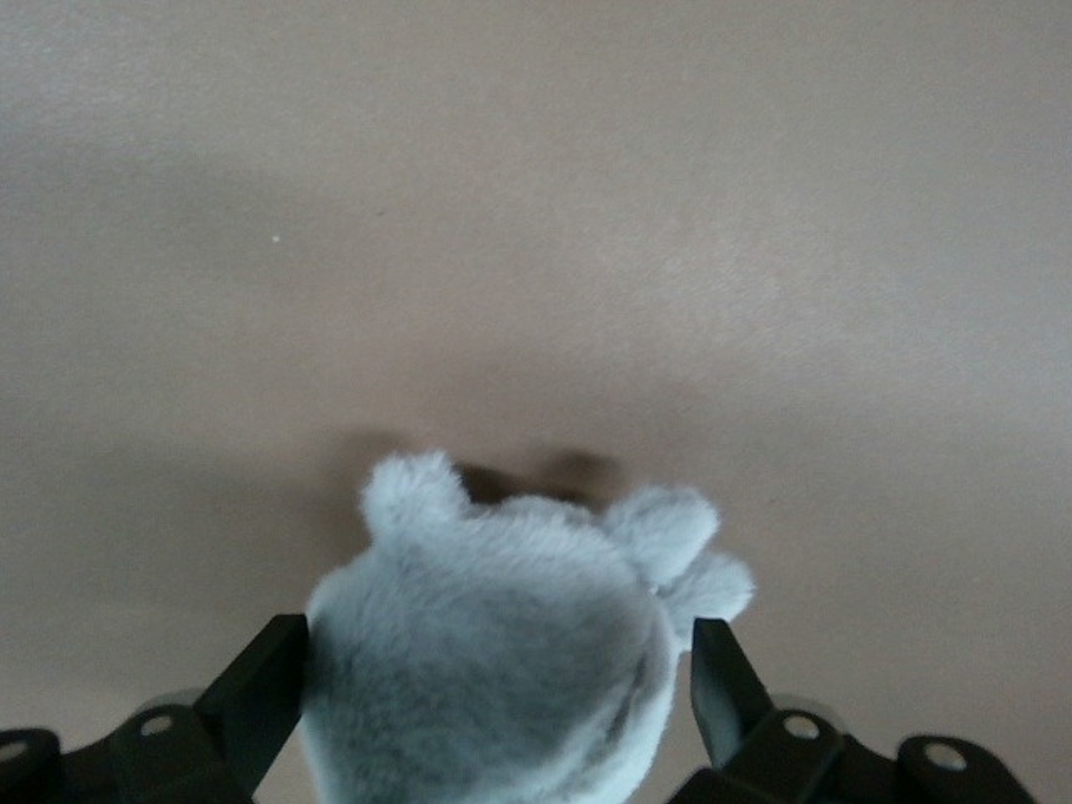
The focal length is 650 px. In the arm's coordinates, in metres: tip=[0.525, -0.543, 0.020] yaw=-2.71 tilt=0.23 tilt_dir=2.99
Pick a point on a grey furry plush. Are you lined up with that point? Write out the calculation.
Grey furry plush: pixel (494, 652)
Where the gripper would land: (500, 654)
Gap right in the image ~ -0.004 m
Gap up in the image ~ 0.020 m
Image right, in the arm's axes = (cos(yaw), sin(yaw)) = (cos(-2.71), sin(-2.71)) = (-0.908, -0.418)
Image up, in the arm's axes = (-sin(yaw), cos(yaw)) = (0.418, -0.908)
Move = gap right * image right + gap up * image up = -0.004 * (-0.908, -0.418) + 0.020 * (0.418, -0.908) = (0.012, -0.016) m
Target = tip + move = (0.525, -0.543) + (0.012, -0.016) = (0.537, -0.559) m
Length of the move = sqrt(0.012**2 + (-0.016)**2) = 0.02000 m
Lined up (within 0.02 m)? 0.02000 >= 0.02, so no
